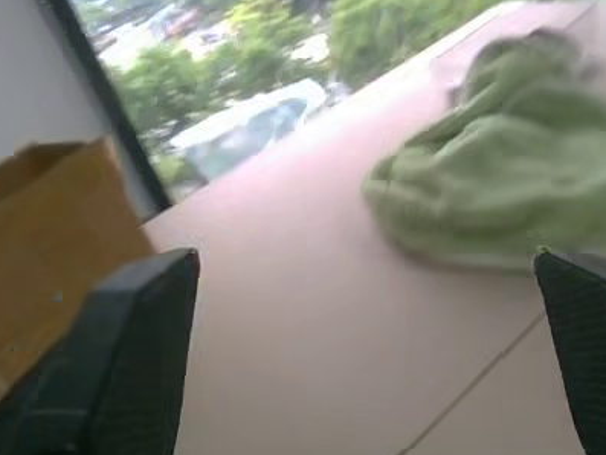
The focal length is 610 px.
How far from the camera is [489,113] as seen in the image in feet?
1.48

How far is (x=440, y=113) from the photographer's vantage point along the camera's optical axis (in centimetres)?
57.0

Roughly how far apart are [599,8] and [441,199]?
16.74 inches

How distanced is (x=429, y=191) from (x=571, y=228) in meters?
0.09

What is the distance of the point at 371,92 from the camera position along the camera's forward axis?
696 mm

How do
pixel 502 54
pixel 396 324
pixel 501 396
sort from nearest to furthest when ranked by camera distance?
pixel 501 396 → pixel 396 324 → pixel 502 54

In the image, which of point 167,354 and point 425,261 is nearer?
point 167,354

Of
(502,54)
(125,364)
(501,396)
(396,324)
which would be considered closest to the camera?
(125,364)

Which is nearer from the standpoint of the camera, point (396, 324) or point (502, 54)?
point (396, 324)

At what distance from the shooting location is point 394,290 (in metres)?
0.37

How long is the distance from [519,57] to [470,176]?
13.3 centimetres

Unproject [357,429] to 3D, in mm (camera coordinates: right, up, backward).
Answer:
(27, -99, -293)

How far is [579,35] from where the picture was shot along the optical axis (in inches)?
21.66

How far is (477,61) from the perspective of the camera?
1.645 feet

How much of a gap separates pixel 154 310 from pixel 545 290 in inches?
2.51

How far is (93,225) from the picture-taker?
1.174 feet

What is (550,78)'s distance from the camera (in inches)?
16.81

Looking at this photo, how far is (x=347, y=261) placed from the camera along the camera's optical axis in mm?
416

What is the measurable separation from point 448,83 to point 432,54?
0.15m

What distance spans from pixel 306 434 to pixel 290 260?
0.16 m

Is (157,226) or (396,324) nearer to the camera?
(396,324)

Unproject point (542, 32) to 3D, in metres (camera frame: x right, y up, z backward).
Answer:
(0.216, 0.176, -0.538)

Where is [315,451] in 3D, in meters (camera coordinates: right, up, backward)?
(0.006, -0.108, -0.290)
